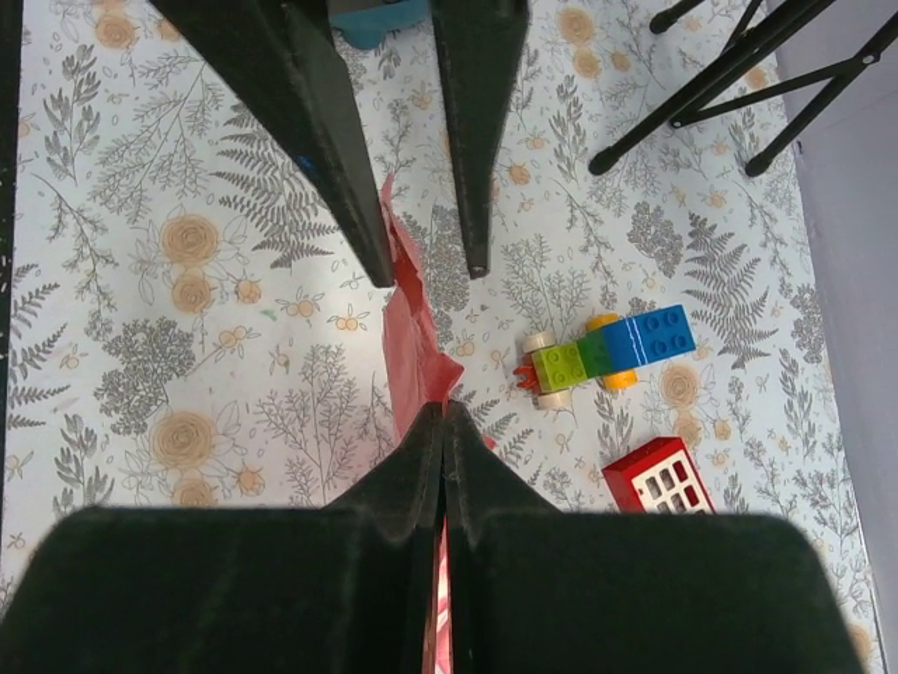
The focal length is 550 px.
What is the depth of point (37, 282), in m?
0.379
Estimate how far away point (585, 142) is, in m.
0.513
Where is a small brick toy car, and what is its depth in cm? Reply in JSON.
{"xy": [615, 344], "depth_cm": 35.4}
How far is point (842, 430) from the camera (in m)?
0.539
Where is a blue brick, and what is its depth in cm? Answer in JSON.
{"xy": [655, 336], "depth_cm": 35.2}
